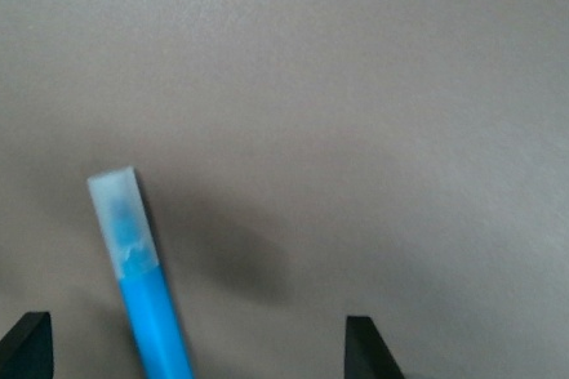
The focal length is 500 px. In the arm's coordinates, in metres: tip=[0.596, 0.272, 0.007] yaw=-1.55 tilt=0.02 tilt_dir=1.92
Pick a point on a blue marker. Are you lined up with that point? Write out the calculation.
Blue marker: pixel (159, 333)
Where the gripper would land: (206, 306)
Gap right in the picture ~ -0.015 m
Gap up in the picture ~ -0.005 m
Picture right, in the arm's axes = (cos(yaw), sin(yaw)) = (cos(-1.55), sin(-1.55)) = (0.021, -1.000)
Picture up, in the arm's axes = (-sin(yaw), cos(yaw)) = (1.000, 0.021)
Move = gap right * picture right + gap up * picture up = -0.015 * (0.021, -1.000) + (-0.005) * (1.000, 0.021) = (-0.005, 0.015) m
Goal = tip + move = (0.596, 0.272) + (-0.005, 0.015) = (0.591, 0.287) m
Length of the move = sqrt((-0.005)**2 + 0.015**2) = 0.016 m
Lined up (within 0.02 m)? 0.016 < 0.02, so yes
